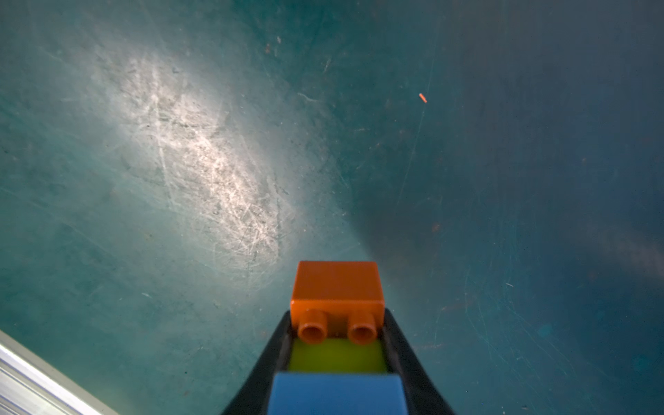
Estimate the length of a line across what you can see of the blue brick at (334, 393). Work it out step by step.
True size ≈ 3.4 cm
Endpoints: (270, 393), (404, 393)
Size in pixels = 404 − 270 = 134 px
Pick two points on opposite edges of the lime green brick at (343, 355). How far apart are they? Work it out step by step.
True size ≈ 3.1 cm
Endpoints: (290, 354), (384, 357)
Size in pixels = √((384 − 290)² + (357 − 354)²) = 94 px
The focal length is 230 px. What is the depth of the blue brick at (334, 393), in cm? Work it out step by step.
Distance = focal length × true size / size in pixels = 230 × 3.4 / 134 = 5.8 cm
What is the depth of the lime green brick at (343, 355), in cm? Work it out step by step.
Distance = focal length × true size / size in pixels = 230 × 3.1 / 94 = 7.6 cm
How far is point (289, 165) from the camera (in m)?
0.137
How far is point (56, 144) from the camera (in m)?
0.124
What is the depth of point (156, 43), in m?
0.114
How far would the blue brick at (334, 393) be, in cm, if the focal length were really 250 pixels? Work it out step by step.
Distance = focal length × true size / size in pixels = 250 × 3.4 / 134 = 6.3 cm
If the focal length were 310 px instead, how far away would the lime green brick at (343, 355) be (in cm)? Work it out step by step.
Distance = focal length × true size / size in pixels = 310 × 3.1 / 94 = 10.2 cm
